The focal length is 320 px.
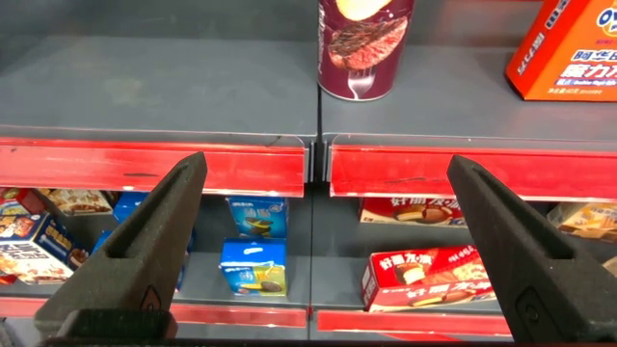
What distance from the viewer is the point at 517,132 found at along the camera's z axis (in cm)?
23.3

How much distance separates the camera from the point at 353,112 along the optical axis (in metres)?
0.25

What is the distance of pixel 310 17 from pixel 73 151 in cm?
26.2

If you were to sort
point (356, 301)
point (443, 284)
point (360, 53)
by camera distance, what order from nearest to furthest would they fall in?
point (360, 53) → point (443, 284) → point (356, 301)

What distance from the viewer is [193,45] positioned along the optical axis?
312 mm

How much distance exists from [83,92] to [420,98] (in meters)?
0.29

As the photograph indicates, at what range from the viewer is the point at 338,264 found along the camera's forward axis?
567mm

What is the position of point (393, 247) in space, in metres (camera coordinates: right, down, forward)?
(0.163, 0.139, 0.586)

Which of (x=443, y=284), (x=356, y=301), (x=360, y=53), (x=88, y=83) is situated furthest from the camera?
(x=356, y=301)

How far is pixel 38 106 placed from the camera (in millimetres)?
259

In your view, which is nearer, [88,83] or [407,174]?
[407,174]

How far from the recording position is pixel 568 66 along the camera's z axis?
0.23 metres

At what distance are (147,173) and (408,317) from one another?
0.46 meters

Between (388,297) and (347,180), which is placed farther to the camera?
(388,297)

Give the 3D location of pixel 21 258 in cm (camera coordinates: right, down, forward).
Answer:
(-44.9, 13.6, 49.4)

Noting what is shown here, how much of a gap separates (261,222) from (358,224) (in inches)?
7.53

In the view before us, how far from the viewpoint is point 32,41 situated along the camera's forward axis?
1.048 ft

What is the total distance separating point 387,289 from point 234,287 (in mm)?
238

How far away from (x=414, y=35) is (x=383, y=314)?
1.394 feet

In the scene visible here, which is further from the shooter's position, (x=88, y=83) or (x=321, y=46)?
(x=88, y=83)

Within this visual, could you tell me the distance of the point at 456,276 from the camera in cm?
44.7

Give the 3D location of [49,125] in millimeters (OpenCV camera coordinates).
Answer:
(-200, -37, 243)

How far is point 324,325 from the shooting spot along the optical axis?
53.5cm
